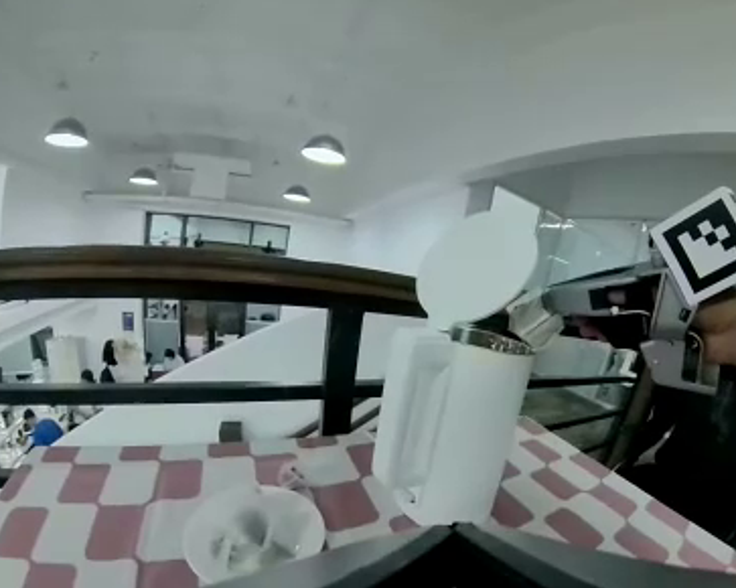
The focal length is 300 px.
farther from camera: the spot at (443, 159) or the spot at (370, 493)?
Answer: The spot at (443, 159)
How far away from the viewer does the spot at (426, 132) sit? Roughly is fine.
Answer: 3.6 meters
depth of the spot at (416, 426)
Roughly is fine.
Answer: 0.3 meters
